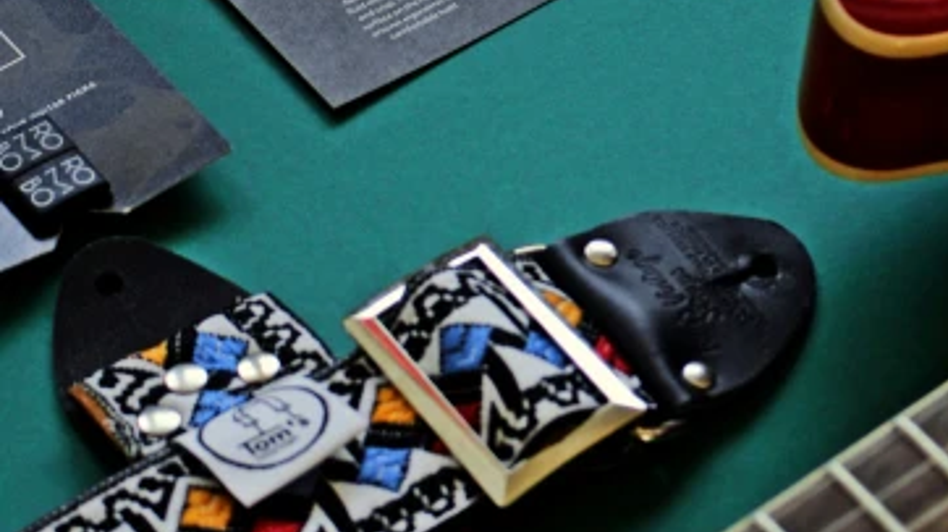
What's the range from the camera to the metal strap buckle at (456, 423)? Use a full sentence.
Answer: The depth of the metal strap buckle at (456, 423) is 67.5 cm.
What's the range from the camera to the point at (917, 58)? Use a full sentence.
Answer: The depth of the point at (917, 58) is 68.0 cm.
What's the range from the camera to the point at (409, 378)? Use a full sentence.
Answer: The depth of the point at (409, 378) is 67.8 cm.
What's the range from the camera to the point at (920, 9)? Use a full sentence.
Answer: The depth of the point at (920, 9) is 68.0 cm.
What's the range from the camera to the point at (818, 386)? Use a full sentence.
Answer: The depth of the point at (818, 386) is 71.5 cm.
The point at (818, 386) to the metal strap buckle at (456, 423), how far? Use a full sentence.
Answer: The Euclidean distance from the point at (818, 386) to the metal strap buckle at (456, 423) measures 7.9 cm.
